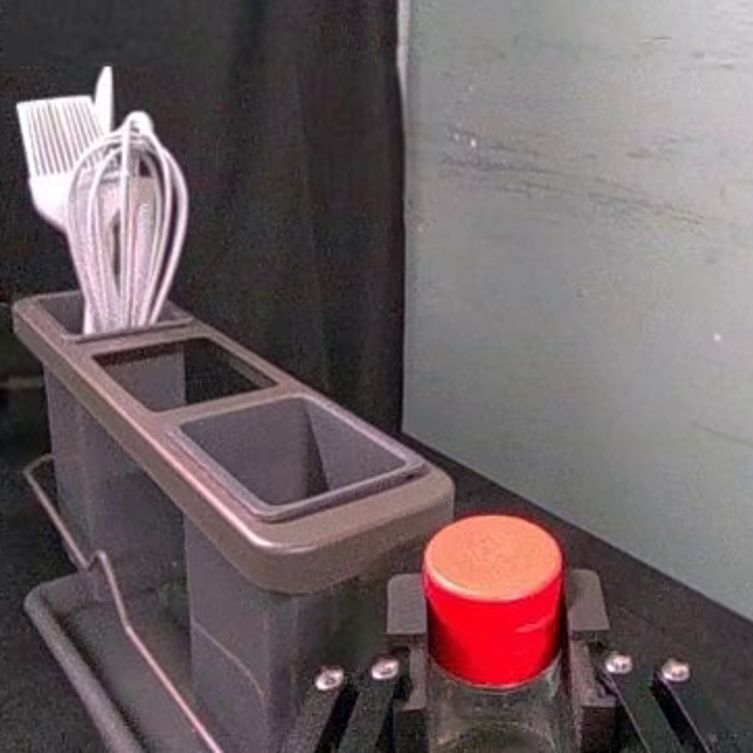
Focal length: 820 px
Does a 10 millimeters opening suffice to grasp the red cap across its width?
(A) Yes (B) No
(B)
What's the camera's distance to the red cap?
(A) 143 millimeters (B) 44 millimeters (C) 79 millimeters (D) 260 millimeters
(A)
